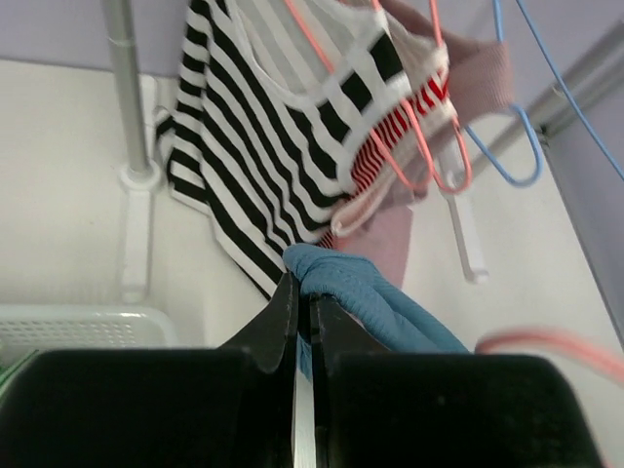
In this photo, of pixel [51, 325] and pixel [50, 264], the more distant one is pixel [50, 264].
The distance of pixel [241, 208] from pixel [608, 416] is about 65.3 centimetres.
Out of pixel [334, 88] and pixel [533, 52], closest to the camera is pixel [334, 88].
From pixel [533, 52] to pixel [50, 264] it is 85.6 centimetres.
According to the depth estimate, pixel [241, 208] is 52.1 centimetres from the camera.
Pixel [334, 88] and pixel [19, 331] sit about 38.5 centimetres from each other.
